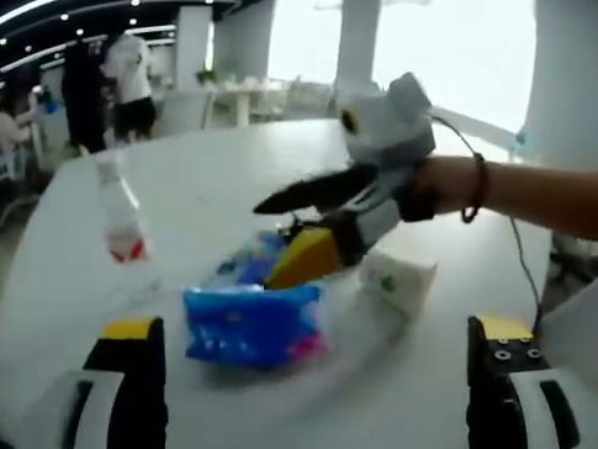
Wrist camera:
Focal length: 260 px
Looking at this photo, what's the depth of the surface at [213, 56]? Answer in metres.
about 5.171 m

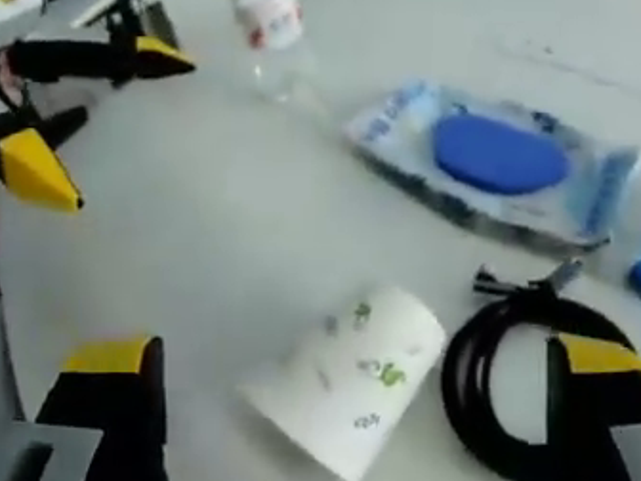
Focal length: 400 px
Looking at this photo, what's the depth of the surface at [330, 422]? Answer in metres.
about 0.140 m

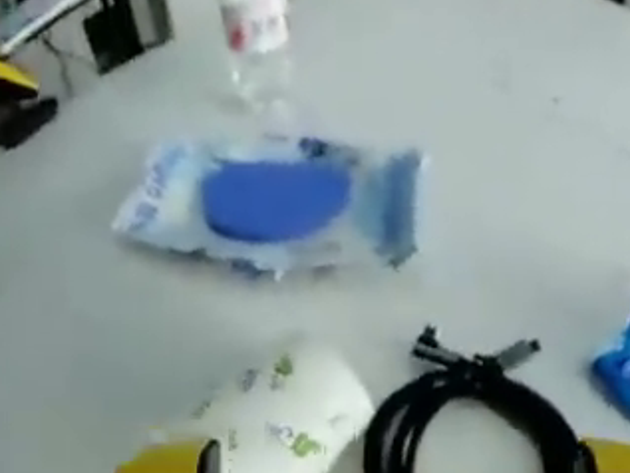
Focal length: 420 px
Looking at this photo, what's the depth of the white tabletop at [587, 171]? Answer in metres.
about 0.283 m

